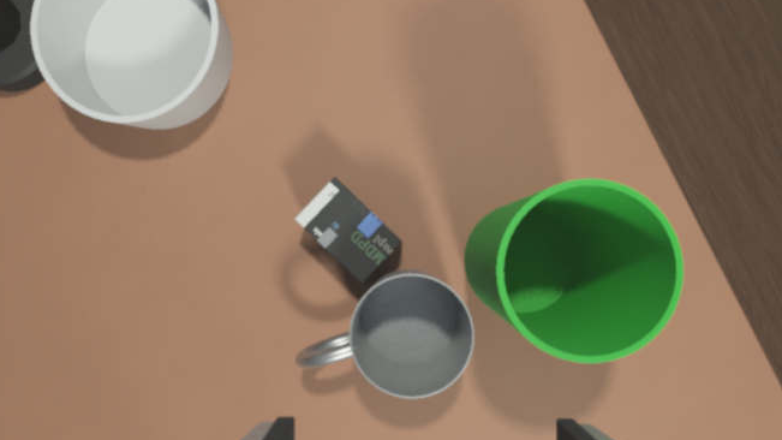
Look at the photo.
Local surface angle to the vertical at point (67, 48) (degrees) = 7
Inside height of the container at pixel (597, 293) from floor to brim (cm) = 14.3
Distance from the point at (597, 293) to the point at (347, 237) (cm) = 16.3
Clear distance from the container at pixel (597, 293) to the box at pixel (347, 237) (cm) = 4.6
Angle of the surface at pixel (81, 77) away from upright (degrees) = 7
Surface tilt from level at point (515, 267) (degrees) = 0
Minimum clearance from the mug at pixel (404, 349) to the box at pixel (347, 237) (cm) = 0.6
